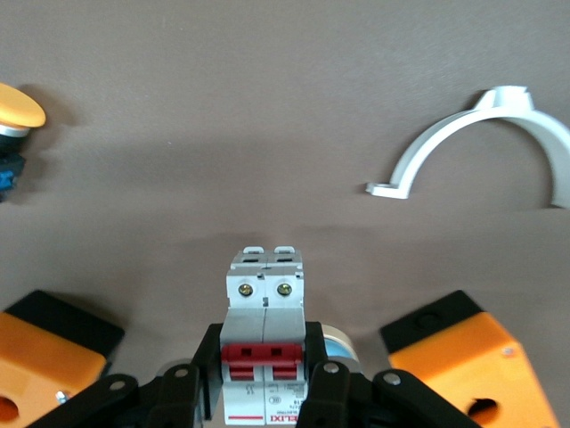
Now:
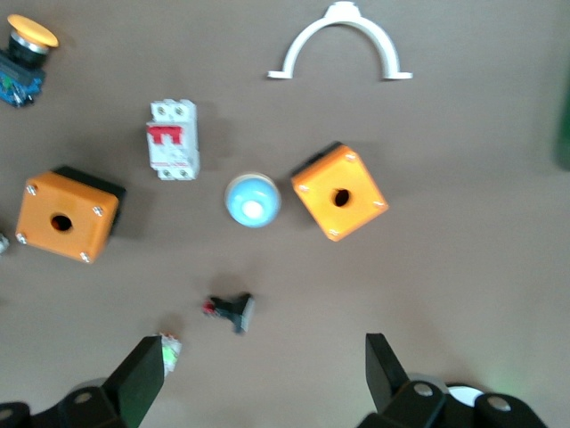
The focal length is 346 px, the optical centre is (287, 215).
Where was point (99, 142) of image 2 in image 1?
[93, 262]
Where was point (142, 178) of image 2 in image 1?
[155, 318]
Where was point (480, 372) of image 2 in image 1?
out of view
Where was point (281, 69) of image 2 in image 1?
[390, 180]
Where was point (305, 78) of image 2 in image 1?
[425, 196]
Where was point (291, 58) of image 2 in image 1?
[410, 170]
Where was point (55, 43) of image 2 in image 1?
[40, 122]
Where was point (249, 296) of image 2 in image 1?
out of view
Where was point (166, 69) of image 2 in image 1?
[207, 166]
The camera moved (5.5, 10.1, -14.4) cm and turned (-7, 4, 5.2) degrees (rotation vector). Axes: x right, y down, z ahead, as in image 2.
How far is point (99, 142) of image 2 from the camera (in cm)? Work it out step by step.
In image 1: (93, 262)
Lens distortion: small
Corrected for the turn = (93, 262) rotated by (7, -4, -5.2) degrees = (66, 240)
Shift in y = 240 - 142 = 98 px
Pixels from centre = 240 - 215 = 25 px
Depth = (focal length * move down - pixels from centre * move ahead) / shift = (346 * 10.1 - 25 * (-14.4)) / 98 = (3494.6 - (-360)) / 98 = 3854.6 / 98 = 39.3 cm
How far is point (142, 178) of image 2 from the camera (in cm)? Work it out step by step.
In image 1: (155, 318)
Lens distortion: small
Corrected for the turn = (155, 318) rotated by (7, -4, -5.2) degrees = (139, 288)
Shift in y = 288 - 178 = 110 px
Pixels from centre = 288 - 215 = 73 px
Depth = (focal length * move down - pixels from centre * move ahead) / shift = (346 * 10.1 - 73 * (-14.4)) / 110 = (3494.6 - (-1051.2)) / 110 = 4545.8 / 110 = 41.3 cm
